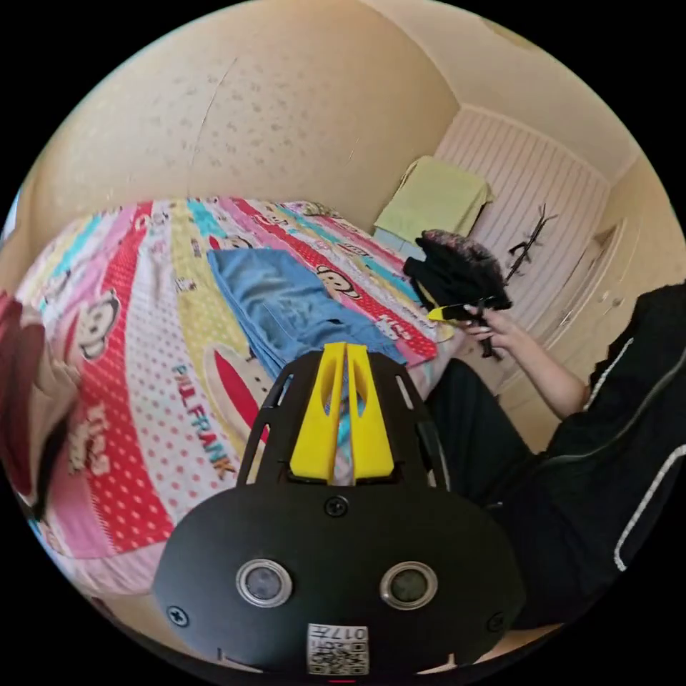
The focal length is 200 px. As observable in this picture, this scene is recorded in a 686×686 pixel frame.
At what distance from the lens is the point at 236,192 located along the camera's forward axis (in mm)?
1277

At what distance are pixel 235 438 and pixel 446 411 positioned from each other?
1.962 ft

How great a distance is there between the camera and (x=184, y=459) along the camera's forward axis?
20.2cm

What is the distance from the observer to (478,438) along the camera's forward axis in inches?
18.83

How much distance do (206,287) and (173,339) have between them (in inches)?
8.35

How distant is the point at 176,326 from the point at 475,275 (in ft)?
3.519

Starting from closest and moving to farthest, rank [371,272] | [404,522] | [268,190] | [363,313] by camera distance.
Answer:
[404,522], [363,313], [371,272], [268,190]

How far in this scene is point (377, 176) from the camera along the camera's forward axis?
204.2 centimetres

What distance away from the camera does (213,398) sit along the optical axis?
11.18 inches

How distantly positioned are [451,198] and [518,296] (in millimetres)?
1638

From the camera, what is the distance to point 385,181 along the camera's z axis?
218.3cm

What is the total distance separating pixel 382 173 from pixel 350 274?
2370 mm

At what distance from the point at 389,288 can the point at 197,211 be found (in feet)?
4.138

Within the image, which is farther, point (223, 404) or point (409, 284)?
point (409, 284)

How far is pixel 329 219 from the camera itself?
5.538ft

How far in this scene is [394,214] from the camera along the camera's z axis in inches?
96.94

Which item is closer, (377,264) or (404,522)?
(404,522)

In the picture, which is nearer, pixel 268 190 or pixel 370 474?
pixel 370 474

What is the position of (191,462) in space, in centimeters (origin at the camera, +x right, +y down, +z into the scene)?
(-21.4, 15.5, 20.5)

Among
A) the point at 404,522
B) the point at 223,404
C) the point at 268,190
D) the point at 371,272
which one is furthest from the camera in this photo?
the point at 268,190

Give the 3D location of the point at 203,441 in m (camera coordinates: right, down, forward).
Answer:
(-0.207, 0.133, 0.233)

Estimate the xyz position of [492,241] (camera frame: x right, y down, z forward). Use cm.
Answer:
(213.1, -157.0, 219.1)

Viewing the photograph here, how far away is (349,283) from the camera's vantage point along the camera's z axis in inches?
31.91
